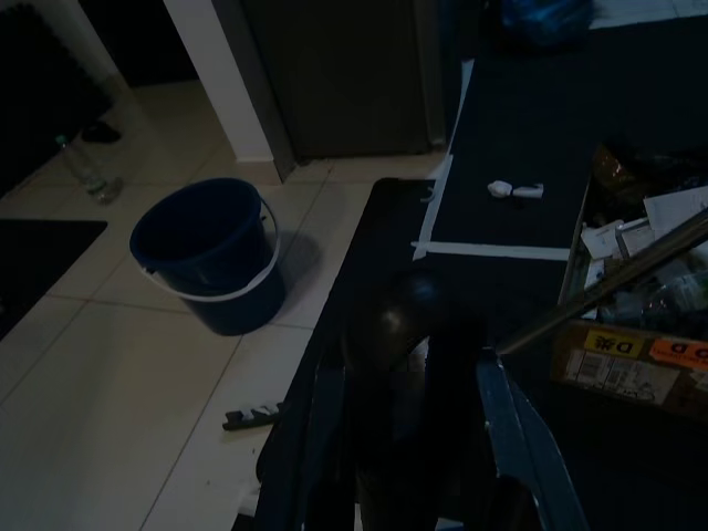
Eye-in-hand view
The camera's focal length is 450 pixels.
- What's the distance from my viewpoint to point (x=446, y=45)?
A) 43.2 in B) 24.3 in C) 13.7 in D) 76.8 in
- A) 43.2 in
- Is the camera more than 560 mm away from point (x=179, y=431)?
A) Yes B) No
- A) Yes
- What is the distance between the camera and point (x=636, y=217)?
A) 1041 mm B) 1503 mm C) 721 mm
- C) 721 mm
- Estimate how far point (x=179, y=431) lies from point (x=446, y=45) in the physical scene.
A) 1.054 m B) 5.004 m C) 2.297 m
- A) 1.054 m
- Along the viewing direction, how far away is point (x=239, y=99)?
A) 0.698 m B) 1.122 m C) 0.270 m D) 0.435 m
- B) 1.122 m
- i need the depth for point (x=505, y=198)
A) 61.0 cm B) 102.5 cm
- B) 102.5 cm
